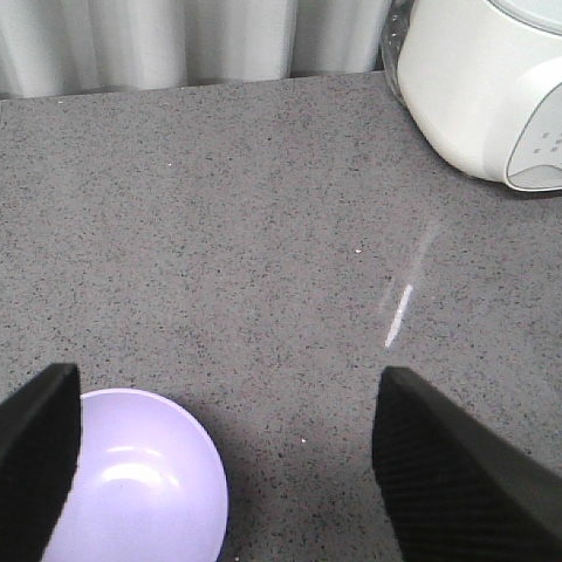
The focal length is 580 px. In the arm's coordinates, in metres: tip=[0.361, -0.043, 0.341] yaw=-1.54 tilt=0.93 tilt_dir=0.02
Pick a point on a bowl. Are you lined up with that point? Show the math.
Bowl: pixel (139, 487)
Going straight down, the gripper lands at: (218, 543)
Offset right in the picture ≈ -0.049 m
Offset up in the picture ≈ 0.037 m
Picture right, in the arm's axes = (cos(yaw), sin(yaw)) = (cos(-1.54), sin(-1.54)) = (0.031, -1.000)
Picture up, in the arm's axes = (-sin(yaw), cos(yaw)) = (1.000, 0.031)
Move = offset right * picture right + offset up * picture up = -0.049 * (0.031, -1.000) + 0.037 * (1.000, 0.031) = (0.035, 0.050) m
New position = tip + move = (0.361, -0.043) + (0.035, 0.050) = (0.396, 0.007) m
Distance to move = sqrt(0.035^2 + 0.050^2) = 0.061 m
Lined up (within 0.02 m)? 0.061 >= 0.02, so no
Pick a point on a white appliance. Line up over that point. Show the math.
White appliance: pixel (514, 81)
Going straight down, the gripper lands at: (218, 543)
Offset right in the picture ≈ 0.219 m
Offset up in the picture ≈ 0.313 m
Picture right, in the arm's axes = (cos(yaw), sin(yaw)) = (cos(-1.54), sin(-1.54)) = (0.031, -1.000)
Picture up, in the arm's axes = (-sin(yaw), cos(yaw)) = (1.000, 0.031)
Move = offset right * picture right + offset up * picture up = 0.219 * (0.031, -1.000) + 0.313 * (1.000, 0.031) = (0.320, -0.209) m
New position = tip + move = (0.361, -0.043) + (0.320, -0.209) = (0.681, -0.252) m
Distance to move = sqrt(0.320^2 + (-0.209)^2) = 0.382 m
Lined up before moving (within 0.02 m)? 0.382 >= 0.02, so no
